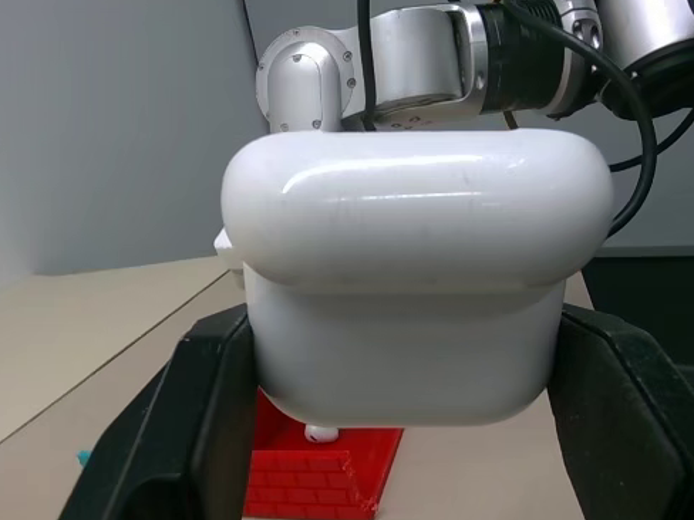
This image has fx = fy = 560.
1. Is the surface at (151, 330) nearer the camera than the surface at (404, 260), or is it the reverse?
Going with the surface at (404, 260).
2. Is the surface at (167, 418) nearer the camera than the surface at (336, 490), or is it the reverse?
Going with the surface at (167, 418).
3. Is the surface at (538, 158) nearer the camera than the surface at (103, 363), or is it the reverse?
Going with the surface at (538, 158).
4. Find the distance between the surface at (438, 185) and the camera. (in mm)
Depth: 70 millimeters.
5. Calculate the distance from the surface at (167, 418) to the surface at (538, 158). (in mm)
I'd say 56 millimeters.
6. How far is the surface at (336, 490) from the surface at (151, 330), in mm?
Close to 365 millimeters.
